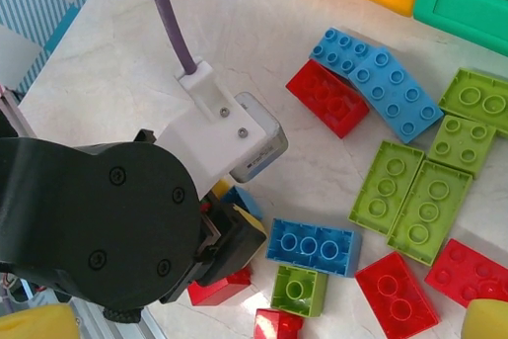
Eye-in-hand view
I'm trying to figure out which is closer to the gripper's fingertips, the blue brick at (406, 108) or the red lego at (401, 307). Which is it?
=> The red lego.
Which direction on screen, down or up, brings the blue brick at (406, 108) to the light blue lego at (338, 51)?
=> Up.
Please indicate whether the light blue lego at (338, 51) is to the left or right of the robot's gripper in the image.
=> Right.
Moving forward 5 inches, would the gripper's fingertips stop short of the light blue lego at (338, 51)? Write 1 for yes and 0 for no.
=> 1
